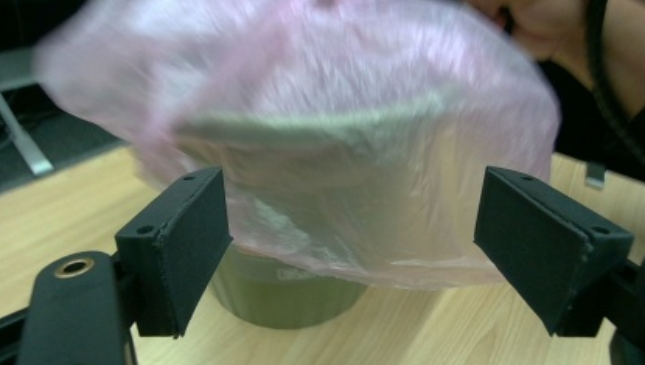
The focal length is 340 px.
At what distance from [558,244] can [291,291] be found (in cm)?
18.7

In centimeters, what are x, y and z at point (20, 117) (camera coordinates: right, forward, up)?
(-148.4, 165.7, 32.2)

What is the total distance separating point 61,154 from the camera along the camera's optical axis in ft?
4.957

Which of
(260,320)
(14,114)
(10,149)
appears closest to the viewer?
(260,320)

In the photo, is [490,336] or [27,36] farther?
[27,36]

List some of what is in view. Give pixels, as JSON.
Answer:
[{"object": "pink bag", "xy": [322, 142]}]

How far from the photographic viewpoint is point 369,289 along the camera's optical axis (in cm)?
30.1

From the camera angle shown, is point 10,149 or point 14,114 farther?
point 14,114

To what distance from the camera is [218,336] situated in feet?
0.856

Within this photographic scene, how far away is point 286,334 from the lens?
26.5cm

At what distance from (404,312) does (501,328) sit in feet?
0.261

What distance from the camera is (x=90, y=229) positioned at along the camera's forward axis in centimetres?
34.2

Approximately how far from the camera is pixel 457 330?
0.274 m

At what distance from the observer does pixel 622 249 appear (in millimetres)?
60

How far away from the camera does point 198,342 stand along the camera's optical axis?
0.257m

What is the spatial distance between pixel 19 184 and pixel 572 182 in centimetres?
179.3

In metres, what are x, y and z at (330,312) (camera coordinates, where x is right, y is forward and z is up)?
(0.006, 0.269, -0.104)

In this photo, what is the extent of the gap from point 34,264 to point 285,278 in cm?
25.5
